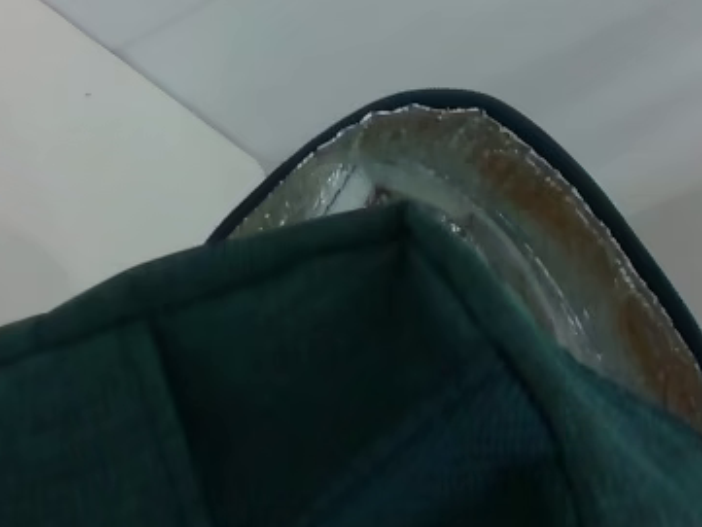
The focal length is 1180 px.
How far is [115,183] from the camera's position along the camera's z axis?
58.2cm

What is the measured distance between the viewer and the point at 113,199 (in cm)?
57.0

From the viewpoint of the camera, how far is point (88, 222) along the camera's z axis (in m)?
0.528

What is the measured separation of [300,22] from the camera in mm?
697

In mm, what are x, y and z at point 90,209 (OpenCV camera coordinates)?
(-119, -25, 538)

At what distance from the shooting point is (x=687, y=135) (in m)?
1.320

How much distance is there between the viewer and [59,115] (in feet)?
1.791

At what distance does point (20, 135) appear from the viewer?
497mm

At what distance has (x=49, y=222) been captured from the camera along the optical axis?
0.489m

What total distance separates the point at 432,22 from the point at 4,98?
0.350 m

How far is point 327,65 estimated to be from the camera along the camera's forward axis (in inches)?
30.23

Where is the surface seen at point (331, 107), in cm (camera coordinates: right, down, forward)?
(-1.4, -11.1, 83.7)

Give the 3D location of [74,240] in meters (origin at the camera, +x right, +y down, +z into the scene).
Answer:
(-0.119, -0.010, 0.507)
